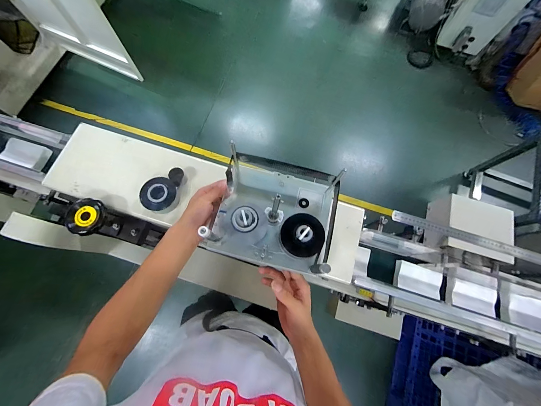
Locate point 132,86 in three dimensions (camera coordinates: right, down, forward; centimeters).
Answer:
(-132.0, -111.8, 222.4)

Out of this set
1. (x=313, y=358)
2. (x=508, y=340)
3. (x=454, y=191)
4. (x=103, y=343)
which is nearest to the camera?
(x=103, y=343)

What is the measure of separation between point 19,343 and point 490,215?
3.048 metres

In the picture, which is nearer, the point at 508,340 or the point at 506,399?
the point at 508,340

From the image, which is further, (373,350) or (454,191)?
(454,191)

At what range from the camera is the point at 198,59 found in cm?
226.3

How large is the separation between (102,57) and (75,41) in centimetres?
23.6

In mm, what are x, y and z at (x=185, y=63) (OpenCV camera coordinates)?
(-841, -1370, 2291)

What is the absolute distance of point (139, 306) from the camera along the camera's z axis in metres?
0.393

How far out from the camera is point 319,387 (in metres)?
0.404

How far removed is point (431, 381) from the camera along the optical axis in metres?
1.227

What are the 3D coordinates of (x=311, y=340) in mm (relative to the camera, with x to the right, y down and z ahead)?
(73, 242, 409)

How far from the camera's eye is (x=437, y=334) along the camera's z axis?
1426 millimetres

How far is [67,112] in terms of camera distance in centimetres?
212.2

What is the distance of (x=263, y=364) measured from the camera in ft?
1.314

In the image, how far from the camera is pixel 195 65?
2273 millimetres

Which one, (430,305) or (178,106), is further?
(178,106)

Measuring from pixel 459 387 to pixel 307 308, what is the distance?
1.266 meters

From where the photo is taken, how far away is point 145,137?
2.055 metres

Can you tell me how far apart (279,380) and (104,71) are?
9.255 ft

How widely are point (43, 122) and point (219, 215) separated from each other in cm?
259.4

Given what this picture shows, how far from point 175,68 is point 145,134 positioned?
0.773 m

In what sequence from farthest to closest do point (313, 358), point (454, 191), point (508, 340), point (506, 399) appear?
1. point (454, 191)
2. point (506, 399)
3. point (508, 340)
4. point (313, 358)
